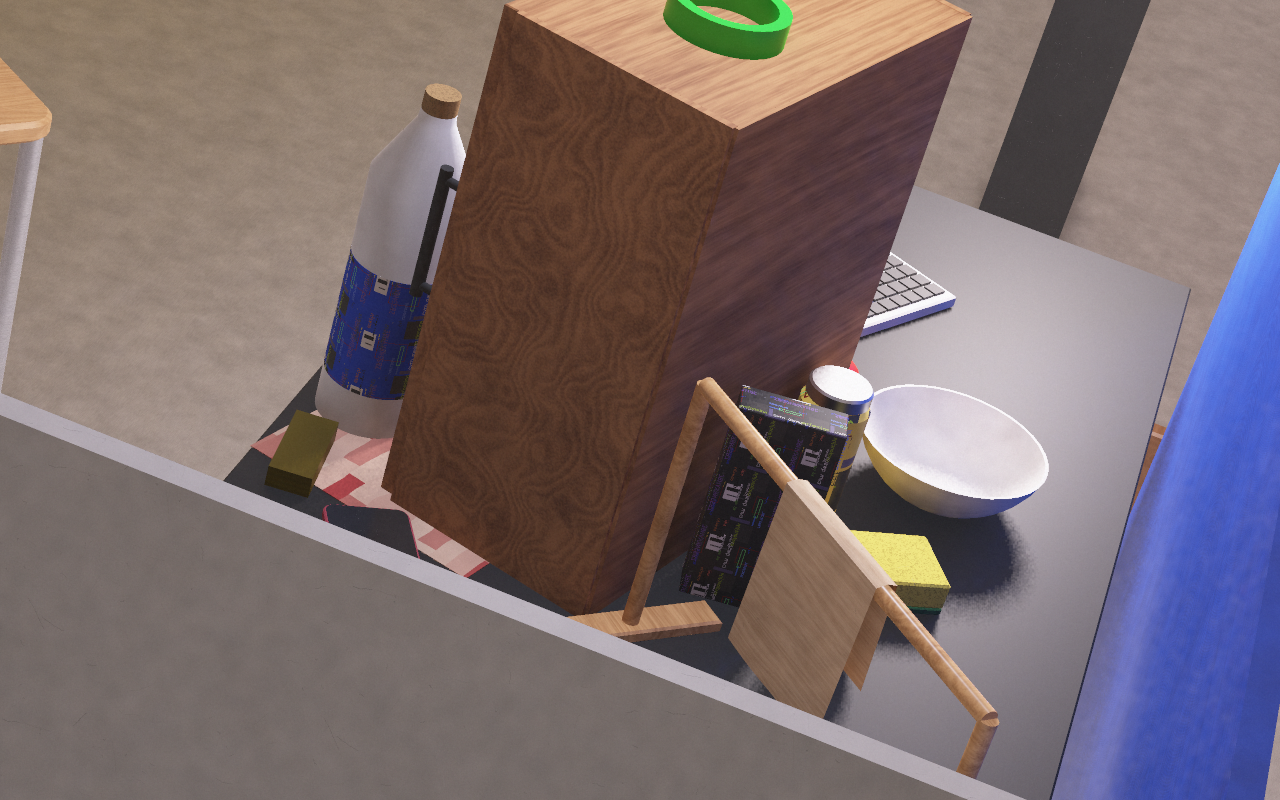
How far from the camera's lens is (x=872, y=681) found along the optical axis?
7.587ft

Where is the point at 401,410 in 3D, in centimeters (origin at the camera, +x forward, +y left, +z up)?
(231.7, 19.4, -0.9)

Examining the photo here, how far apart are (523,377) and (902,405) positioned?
514mm

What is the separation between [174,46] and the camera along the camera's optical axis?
485.0cm

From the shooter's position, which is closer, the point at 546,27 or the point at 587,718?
the point at 587,718

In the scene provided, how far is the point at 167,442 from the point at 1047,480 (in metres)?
1.588

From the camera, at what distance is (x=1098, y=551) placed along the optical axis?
2.571 m

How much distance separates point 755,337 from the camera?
2.286 meters

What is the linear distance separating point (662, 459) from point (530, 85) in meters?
0.320

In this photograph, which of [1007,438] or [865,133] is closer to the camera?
[865,133]

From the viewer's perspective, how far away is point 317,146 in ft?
15.365

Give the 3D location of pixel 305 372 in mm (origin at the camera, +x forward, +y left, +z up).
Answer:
(4103, 482, 40)

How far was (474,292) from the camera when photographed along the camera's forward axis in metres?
2.228

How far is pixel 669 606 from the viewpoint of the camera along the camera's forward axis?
7.565 ft

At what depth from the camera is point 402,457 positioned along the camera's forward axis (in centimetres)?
232.7

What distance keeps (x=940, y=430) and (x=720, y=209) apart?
0.606m

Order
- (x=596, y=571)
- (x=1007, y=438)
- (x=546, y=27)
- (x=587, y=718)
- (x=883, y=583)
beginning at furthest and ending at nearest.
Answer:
(x=1007, y=438) → (x=596, y=571) → (x=546, y=27) → (x=883, y=583) → (x=587, y=718)
